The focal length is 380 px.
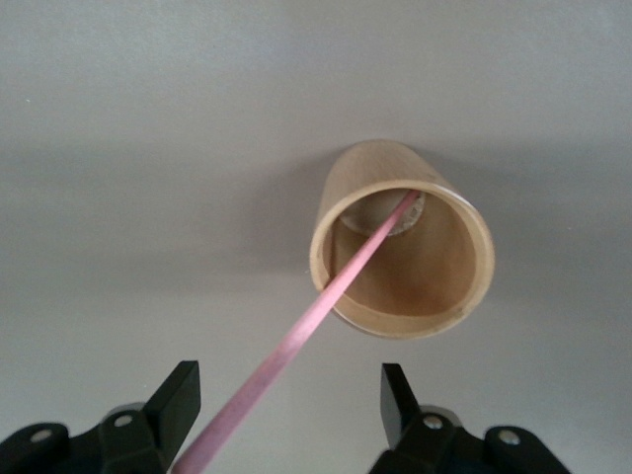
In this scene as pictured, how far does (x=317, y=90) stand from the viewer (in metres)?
0.265

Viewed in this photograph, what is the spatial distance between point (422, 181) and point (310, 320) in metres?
0.076

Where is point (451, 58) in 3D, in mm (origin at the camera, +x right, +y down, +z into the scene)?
(89, -120, 253)

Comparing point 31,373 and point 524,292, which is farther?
point 31,373

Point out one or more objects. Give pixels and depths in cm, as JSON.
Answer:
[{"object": "pink chopstick", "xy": [297, 330], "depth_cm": 15.5}, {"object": "tan-brown cup", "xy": [405, 247], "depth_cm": 26.6}]

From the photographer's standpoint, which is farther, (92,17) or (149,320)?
(149,320)

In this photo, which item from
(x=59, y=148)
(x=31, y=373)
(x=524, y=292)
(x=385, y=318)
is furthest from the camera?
(x=31, y=373)

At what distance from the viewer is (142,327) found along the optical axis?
1.140 feet

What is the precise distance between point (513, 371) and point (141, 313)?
13.42 inches

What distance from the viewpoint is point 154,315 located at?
34.2 centimetres

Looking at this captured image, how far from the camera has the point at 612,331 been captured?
32.3 cm

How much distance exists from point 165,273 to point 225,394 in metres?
0.138

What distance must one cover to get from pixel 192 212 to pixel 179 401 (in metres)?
0.196

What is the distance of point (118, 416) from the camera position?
11.0 centimetres

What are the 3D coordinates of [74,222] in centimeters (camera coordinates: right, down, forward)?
(-20.1, -1.3, 31.2)

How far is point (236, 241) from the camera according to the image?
1.019 ft

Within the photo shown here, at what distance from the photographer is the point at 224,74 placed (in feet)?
0.866

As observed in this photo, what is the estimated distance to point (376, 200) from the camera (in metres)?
0.286
